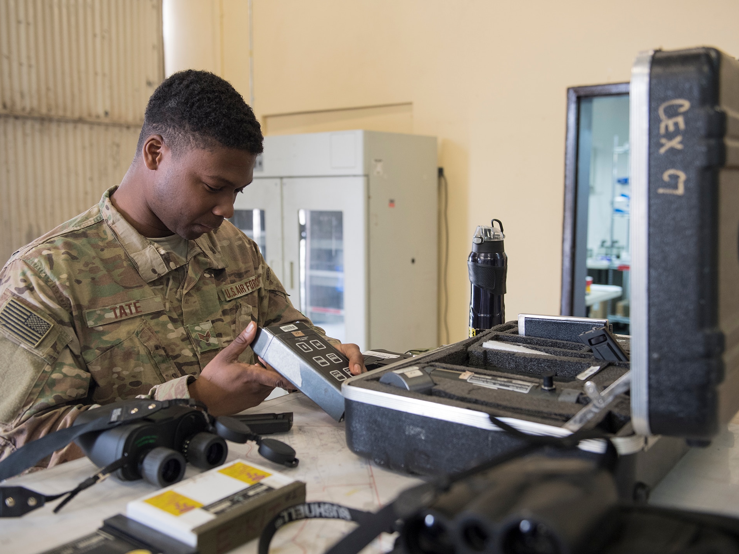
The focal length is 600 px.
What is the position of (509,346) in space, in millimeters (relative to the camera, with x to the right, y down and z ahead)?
(254, 125, 1092)

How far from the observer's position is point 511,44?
3283 mm

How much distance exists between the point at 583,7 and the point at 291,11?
1964 mm

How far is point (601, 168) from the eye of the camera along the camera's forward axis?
5.42m

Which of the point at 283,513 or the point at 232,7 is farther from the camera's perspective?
the point at 232,7

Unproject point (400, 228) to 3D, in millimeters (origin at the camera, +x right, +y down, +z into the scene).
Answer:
(177, -275, 3397)

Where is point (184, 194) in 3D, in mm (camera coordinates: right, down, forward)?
(-390, -174, 1274)

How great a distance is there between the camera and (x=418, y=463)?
2.64 ft

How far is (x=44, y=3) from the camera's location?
3644 mm

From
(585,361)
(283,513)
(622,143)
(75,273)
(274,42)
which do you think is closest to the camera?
(283,513)

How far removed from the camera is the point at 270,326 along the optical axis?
113 centimetres

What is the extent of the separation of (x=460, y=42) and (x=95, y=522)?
3.30 metres

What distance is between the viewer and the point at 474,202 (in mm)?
3542

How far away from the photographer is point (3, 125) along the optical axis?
11.6 feet

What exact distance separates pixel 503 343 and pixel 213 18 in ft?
13.5

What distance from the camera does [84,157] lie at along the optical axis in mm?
3920

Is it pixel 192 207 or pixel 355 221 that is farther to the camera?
pixel 355 221

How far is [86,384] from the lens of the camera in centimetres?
115

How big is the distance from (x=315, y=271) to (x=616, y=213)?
10.1 feet

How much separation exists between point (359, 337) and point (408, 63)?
1695mm

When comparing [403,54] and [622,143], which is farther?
[622,143]

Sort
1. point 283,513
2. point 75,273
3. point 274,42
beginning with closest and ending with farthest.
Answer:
point 283,513, point 75,273, point 274,42

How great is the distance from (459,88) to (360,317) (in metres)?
1.45
